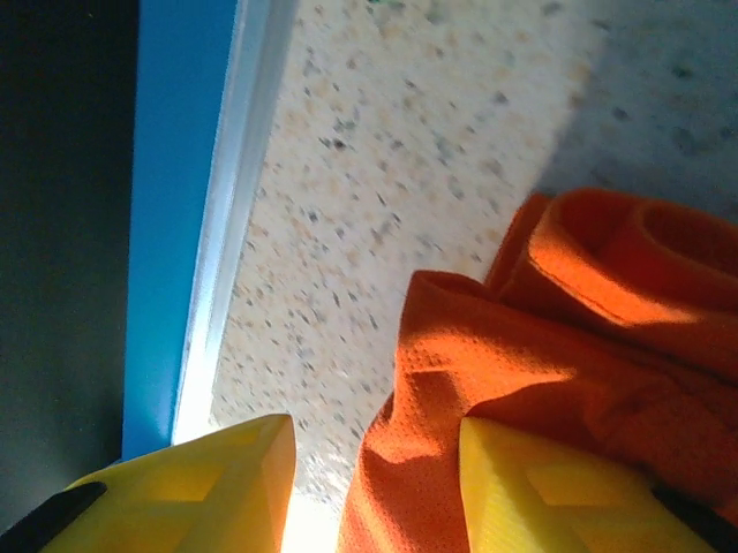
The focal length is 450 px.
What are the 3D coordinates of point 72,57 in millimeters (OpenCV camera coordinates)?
(-89, -66, 134)

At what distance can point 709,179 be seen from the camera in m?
0.07

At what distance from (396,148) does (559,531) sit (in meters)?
0.07

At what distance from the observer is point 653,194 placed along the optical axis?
0.07 meters

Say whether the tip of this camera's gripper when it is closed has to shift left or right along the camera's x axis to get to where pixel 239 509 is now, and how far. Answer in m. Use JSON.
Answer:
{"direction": "left", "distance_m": 0.019}

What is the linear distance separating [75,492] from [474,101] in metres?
0.09

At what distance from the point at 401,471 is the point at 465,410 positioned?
0.02m

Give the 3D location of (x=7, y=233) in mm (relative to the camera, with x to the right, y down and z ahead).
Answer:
(-122, -14, 150)

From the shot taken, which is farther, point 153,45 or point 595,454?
point 153,45

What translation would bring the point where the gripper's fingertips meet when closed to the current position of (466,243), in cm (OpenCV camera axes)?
(1.9, -4.1, 0.1)

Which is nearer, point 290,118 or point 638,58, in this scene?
point 638,58

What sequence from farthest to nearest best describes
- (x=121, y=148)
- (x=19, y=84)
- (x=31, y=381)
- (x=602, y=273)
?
(x=31, y=381) → (x=121, y=148) → (x=19, y=84) → (x=602, y=273)

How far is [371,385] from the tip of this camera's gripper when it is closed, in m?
0.03

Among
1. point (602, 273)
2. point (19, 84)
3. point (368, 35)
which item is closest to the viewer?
point (602, 273)

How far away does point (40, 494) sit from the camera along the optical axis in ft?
0.80

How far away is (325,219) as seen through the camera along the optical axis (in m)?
0.11

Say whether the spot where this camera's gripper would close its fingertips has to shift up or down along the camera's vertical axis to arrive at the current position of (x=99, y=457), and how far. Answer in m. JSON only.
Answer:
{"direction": "down", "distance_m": 0.075}

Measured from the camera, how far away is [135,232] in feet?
0.59

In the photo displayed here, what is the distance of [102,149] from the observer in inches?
6.19

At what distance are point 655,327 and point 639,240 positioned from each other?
0.01 m

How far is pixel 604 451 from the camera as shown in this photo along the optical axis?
71 mm

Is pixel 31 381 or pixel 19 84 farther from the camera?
pixel 31 381

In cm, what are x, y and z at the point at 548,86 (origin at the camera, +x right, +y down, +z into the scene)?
(3.1, -3.2, 7.6)

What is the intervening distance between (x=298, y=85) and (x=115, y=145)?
0.09 metres

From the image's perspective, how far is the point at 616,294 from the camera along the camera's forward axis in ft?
0.22

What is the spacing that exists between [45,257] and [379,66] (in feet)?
0.49

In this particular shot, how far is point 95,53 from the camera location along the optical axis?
138 mm
